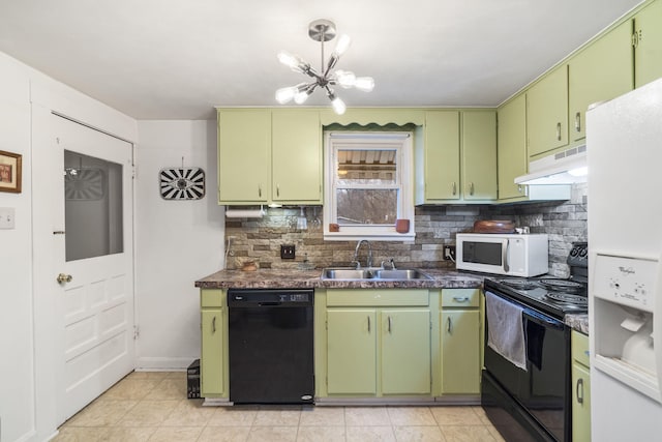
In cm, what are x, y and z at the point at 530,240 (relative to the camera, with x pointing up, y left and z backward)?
(-13, -137, -215)

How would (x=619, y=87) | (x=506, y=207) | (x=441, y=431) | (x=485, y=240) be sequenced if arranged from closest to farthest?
(x=619, y=87), (x=441, y=431), (x=485, y=240), (x=506, y=207)

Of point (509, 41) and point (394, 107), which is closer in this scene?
point (509, 41)

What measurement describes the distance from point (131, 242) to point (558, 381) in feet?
10.6

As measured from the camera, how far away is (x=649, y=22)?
135 centimetres

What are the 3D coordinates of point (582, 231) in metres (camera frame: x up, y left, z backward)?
(-0.07, -1.64, -2.04)

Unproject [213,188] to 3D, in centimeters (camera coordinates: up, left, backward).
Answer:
(30, 108, -289)

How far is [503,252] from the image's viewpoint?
224 cm

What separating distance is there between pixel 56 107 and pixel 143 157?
2.82 ft

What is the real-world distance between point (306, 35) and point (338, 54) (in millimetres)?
354

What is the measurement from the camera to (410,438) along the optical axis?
194 cm

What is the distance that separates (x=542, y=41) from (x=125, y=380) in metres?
3.83

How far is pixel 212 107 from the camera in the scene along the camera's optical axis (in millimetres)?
2586

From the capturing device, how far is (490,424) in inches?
82.0

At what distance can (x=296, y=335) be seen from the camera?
2.21 metres

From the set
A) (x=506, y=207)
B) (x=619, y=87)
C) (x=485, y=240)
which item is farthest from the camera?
(x=506, y=207)

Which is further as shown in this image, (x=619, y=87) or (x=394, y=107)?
(x=394, y=107)

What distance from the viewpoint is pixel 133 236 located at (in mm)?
2844

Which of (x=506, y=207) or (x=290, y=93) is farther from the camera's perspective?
(x=506, y=207)

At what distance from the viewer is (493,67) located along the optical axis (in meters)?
1.95

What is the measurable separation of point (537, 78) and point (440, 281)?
1.51m

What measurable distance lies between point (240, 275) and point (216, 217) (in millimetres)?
715

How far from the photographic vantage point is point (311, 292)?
2205 mm
